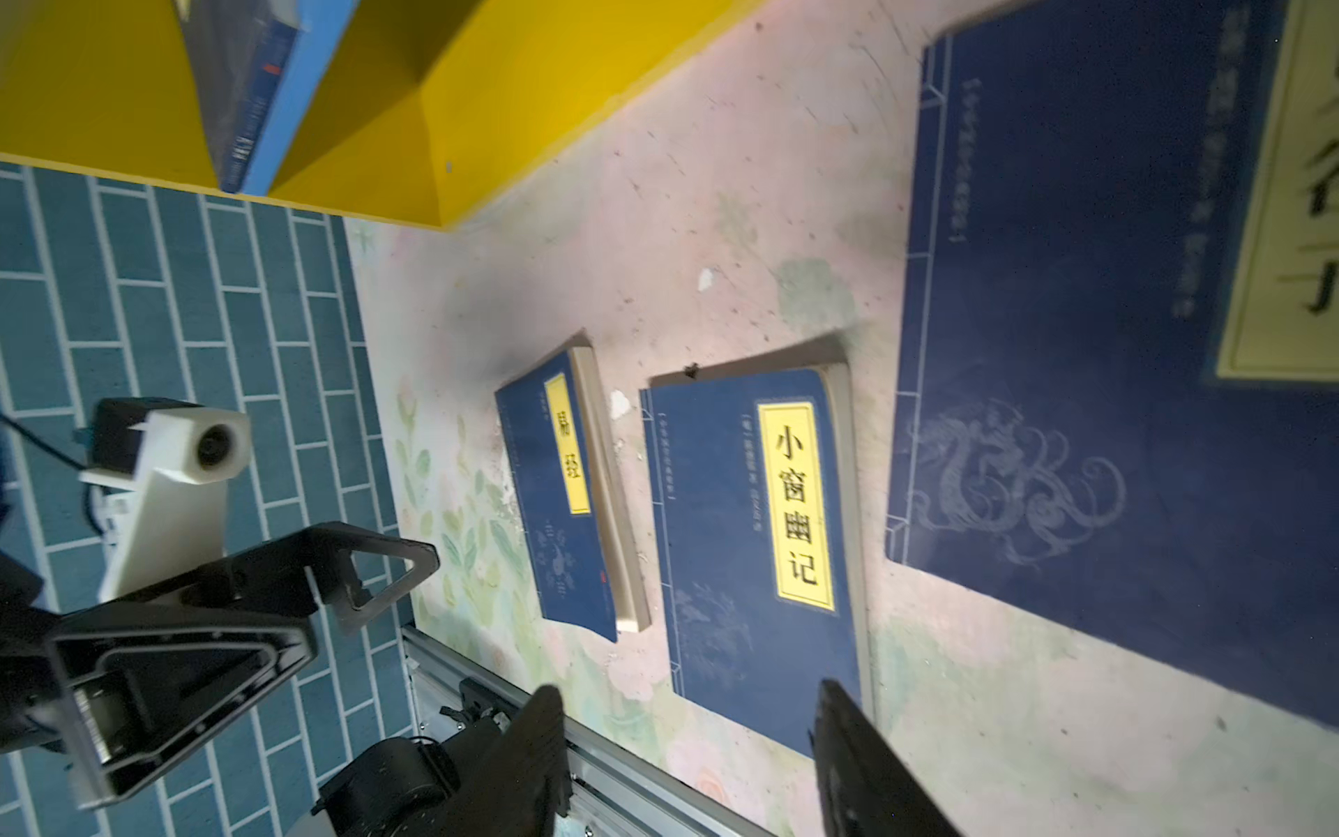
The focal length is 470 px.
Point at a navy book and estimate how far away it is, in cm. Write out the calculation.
Location: (750, 455)
Opposite edges: (744, 374), (769, 737)
Size in the image = √((769 - 744)² + (737 - 374)²) = 364 px
Real size ≈ 18.3 cm
Distance = focal length × real size / size in the image = 470 × 18.3 / 364 = 23.6 cm
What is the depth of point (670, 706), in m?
0.32
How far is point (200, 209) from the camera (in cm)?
54.3
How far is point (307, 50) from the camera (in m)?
0.21
